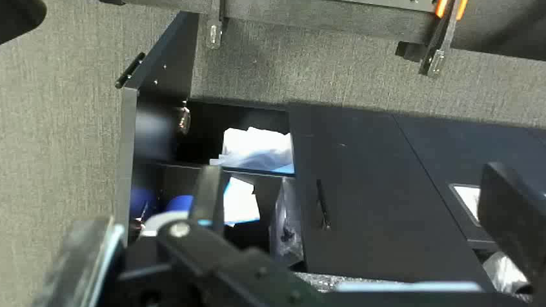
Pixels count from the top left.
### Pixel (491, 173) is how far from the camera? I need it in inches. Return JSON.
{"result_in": 6.2}

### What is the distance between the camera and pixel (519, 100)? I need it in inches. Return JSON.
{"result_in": 60.6}

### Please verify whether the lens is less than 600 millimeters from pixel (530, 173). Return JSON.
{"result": false}

